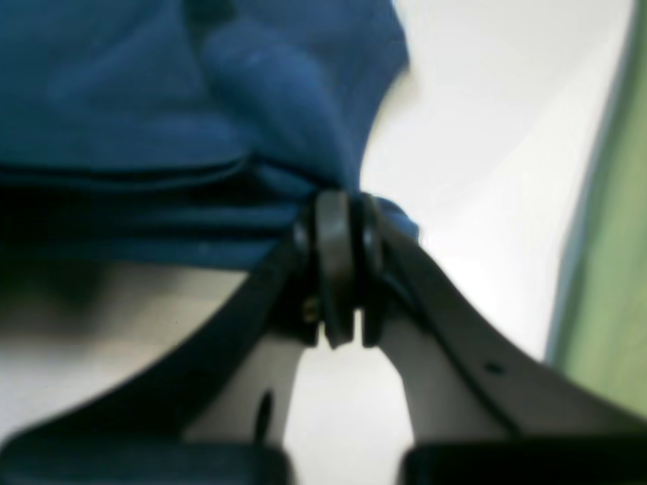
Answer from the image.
Q: distance between the spot at (585, 277) and the spot at (544, 300)?
Options: 1.6 centimeters | 3.1 centimeters | 0.8 centimeters | 0.4 centimeters

3.1 centimeters

From the camera, how far is the spot at (585, 277)?
Options: 10.7 centimeters | 15.6 centimeters | 7.3 centimeters | 22.8 centimeters

22.8 centimeters

Given the spot at (513, 24) and the spot at (474, 329), return the one farther from the camera.
Options: the spot at (513, 24) | the spot at (474, 329)

the spot at (513, 24)

Checking: how far is the spot at (544, 300) from my camera right now?
Options: 127.1 centimeters | 71.6 centimeters | 40.3 centimeters | 22.7 centimeters

22.7 centimeters

what depth is the spot at (512, 329) at
Options: 42.3 centimeters | 22.4 centimeters | 150.3 centimeters | 79.7 centimeters

22.4 centimeters

Depth check: is the spot at (606, 190) in front of the spot at (89, 415) from the camera's point of view?
Options: No | Yes

No

